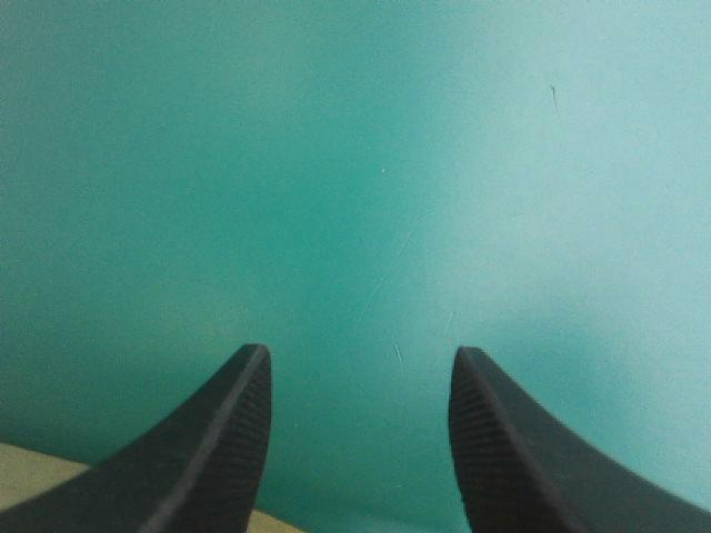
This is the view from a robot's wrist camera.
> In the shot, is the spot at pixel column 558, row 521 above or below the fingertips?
Below
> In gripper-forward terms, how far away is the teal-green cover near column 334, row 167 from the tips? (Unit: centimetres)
Approx. 20.9 centimetres
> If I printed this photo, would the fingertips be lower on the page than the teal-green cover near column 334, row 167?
Yes
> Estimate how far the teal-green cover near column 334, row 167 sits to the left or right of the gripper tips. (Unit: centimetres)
Left 1.3 centimetres
